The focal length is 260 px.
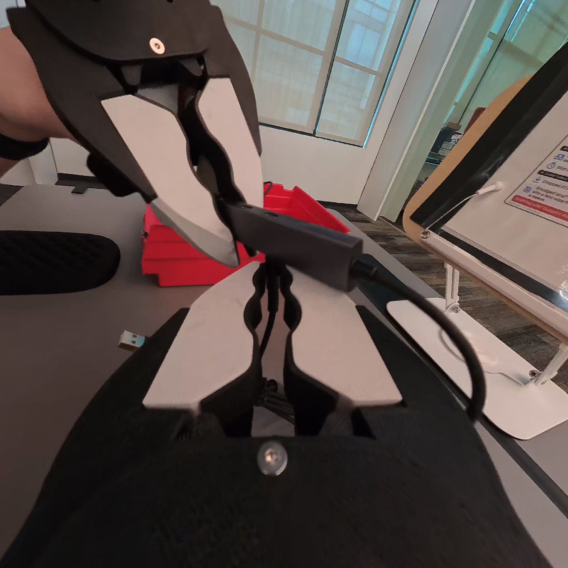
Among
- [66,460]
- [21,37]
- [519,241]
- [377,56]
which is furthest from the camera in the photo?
[377,56]

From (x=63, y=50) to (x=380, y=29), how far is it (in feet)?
11.92

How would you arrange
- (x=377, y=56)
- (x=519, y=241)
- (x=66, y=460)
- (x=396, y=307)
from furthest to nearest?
(x=377, y=56), (x=396, y=307), (x=519, y=241), (x=66, y=460)

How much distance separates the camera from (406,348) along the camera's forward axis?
3.16 inches

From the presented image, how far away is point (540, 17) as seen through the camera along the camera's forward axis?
3.07 m

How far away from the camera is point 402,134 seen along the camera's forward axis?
292.7 cm

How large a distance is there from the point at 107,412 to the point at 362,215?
373.2cm

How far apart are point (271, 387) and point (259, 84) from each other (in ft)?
9.84

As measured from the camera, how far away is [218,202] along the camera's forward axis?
5.35 inches

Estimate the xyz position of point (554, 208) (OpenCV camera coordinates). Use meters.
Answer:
(0.274, -0.077, 0.271)

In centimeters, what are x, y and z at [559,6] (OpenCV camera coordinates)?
(321.1, -324.7, 306.1)

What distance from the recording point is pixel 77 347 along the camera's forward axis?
10.10 inches

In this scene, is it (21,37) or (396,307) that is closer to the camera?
(21,37)

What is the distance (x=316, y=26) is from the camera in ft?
7.69

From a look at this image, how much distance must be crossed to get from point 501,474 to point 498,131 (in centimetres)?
38.4

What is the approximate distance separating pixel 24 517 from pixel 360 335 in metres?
0.24

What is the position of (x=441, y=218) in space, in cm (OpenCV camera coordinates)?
(21.0, -8.9, 35.3)

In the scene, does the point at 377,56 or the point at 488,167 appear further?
the point at 377,56

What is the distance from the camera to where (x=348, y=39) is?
98.57 inches

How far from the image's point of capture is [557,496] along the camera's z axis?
0.26 meters

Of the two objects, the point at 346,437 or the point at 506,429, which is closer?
the point at 346,437

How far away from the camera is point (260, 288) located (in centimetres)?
11.7

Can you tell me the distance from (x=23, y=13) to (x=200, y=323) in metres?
0.12
